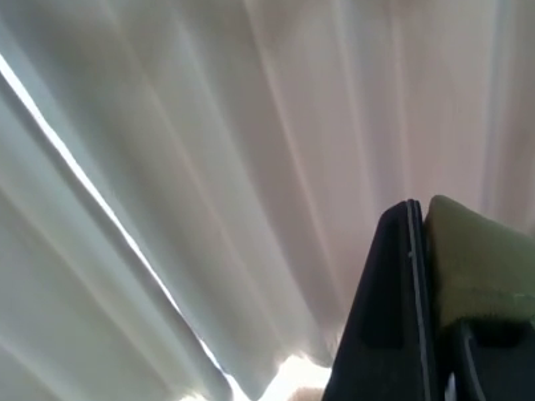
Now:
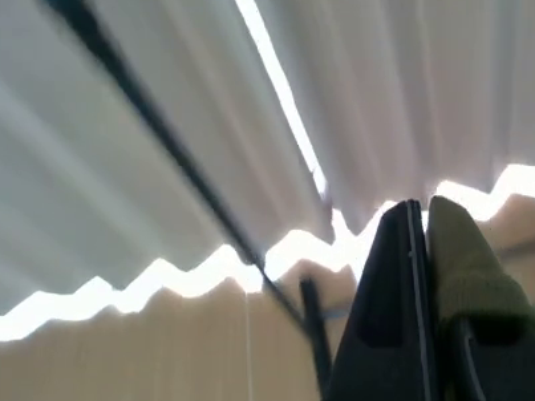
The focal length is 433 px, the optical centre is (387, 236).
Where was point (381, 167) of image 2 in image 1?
[277, 325]
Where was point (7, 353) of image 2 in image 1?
out of view
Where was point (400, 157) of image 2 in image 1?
[296, 313]
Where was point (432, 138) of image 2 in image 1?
[328, 292]
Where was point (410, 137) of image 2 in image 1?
[304, 294]
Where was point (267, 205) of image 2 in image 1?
[149, 376]
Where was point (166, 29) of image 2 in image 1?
[4, 223]
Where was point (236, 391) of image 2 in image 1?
out of view
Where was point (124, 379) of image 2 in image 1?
out of view
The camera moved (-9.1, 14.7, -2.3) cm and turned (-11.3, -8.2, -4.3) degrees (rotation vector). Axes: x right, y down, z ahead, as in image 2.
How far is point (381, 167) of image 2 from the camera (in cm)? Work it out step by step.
Same point in image 1: (277, 325)
Lens distortion: small
Corrected for the turn = (277, 325) rotated by (11.3, 8.2, 4.3) degrees = (340, 231)
Shift in y = 231 − 167 = 64 px
Pixels from centre = 231 − 236 = -5 px
Depth = (focal length × move down − pixels from centre × move ahead) / shift = (433 × 14.7 − (-5) × (-2.3)) / 64 = (6365.1 − 11.5) / 64 = 6353.6 / 64 = 99.3 cm
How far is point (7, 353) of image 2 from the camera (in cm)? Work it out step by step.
Same point in image 1: out of view, so can't triangulate
Depth ≈ 109.5 cm
